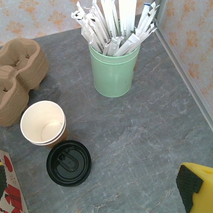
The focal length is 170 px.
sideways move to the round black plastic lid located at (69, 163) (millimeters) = 45 to the left
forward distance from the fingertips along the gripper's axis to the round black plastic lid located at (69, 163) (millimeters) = 203
